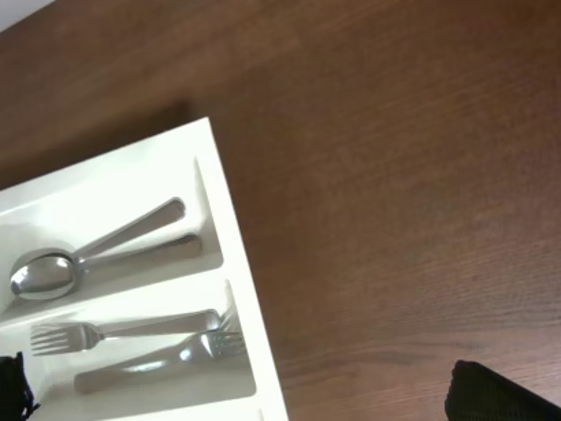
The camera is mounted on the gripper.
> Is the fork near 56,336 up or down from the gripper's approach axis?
Down.
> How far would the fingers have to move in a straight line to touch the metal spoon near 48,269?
~376 mm.
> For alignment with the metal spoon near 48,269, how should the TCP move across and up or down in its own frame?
Left: 180 mm / down: 150 mm.
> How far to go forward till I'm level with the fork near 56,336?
~273 mm.
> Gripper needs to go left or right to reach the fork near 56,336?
Left.
